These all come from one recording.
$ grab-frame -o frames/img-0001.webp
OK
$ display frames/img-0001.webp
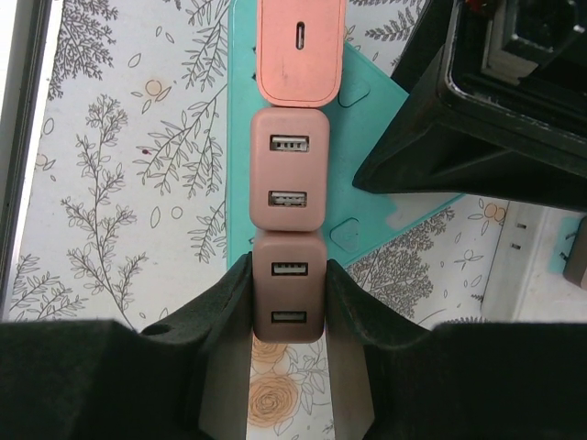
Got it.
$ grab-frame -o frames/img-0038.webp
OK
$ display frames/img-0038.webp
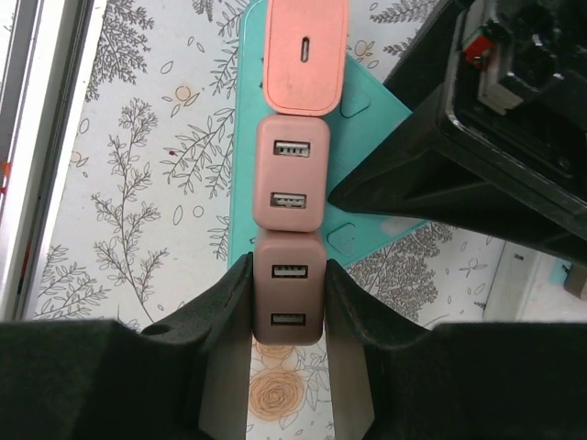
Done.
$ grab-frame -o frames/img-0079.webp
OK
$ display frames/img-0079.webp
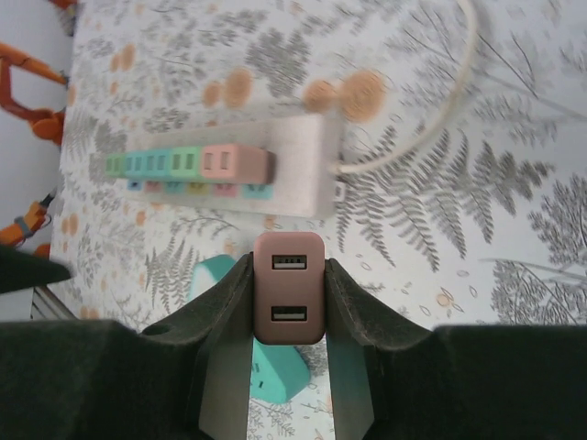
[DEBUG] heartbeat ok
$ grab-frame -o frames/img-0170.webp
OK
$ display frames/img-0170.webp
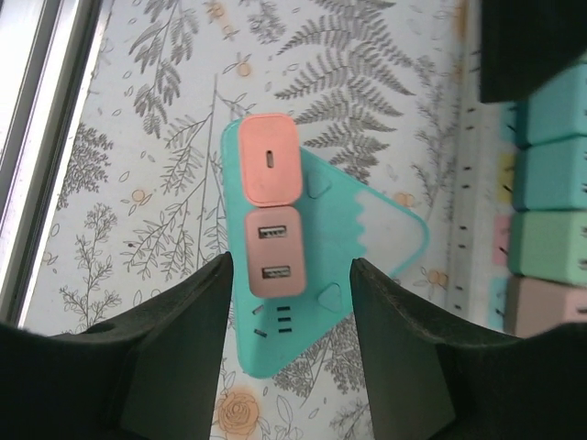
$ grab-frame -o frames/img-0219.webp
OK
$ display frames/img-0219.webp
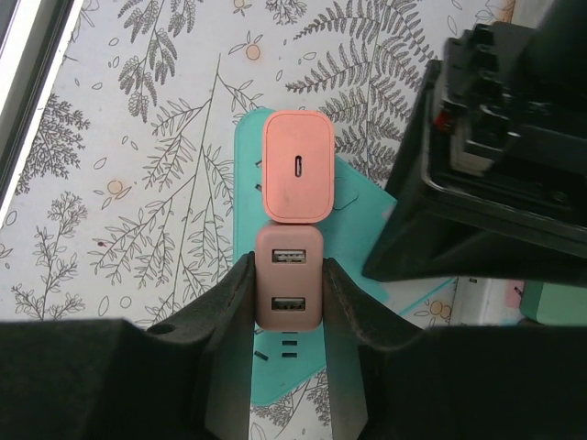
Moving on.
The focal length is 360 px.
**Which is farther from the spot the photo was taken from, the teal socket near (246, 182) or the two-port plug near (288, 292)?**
teal socket

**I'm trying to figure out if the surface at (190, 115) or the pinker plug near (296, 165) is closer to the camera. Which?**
pinker plug near (296, 165)

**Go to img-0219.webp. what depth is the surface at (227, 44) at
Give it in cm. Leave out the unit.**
20.1

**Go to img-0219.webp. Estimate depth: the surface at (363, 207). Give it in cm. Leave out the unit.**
17.8

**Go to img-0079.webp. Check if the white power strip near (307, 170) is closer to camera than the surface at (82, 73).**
yep

